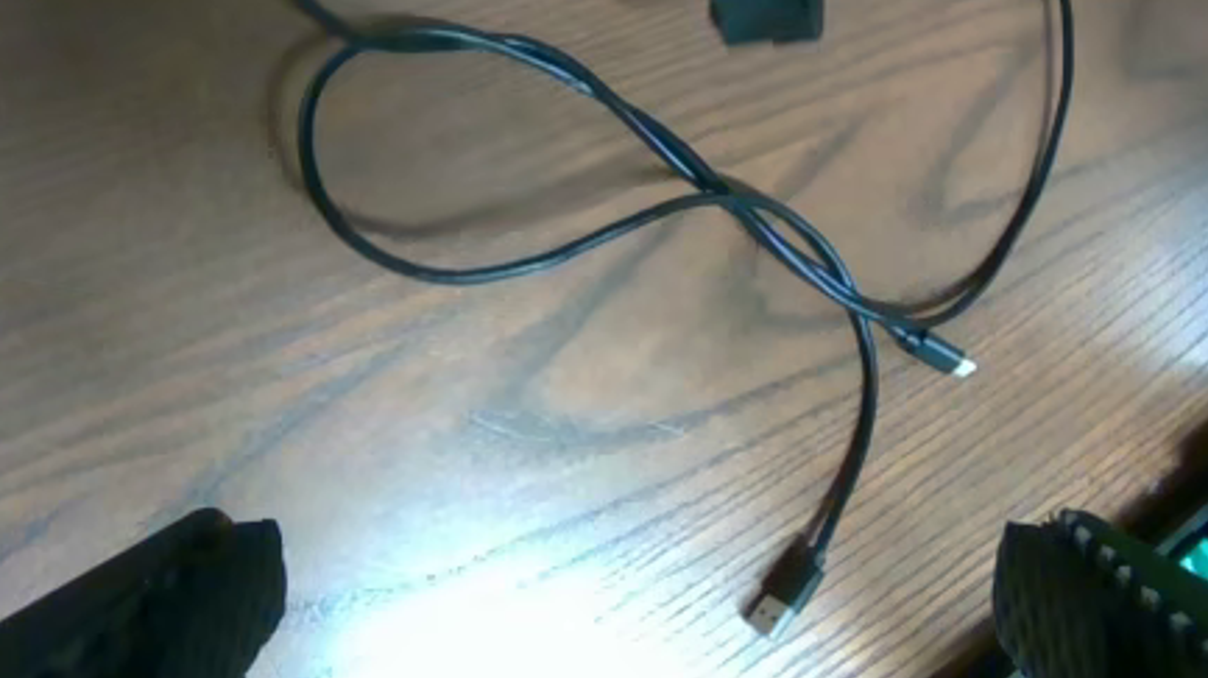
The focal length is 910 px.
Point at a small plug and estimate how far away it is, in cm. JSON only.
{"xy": [790, 581], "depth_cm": 32.4}
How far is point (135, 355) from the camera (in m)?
0.264
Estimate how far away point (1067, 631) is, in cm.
9.1
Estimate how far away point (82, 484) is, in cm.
25.4
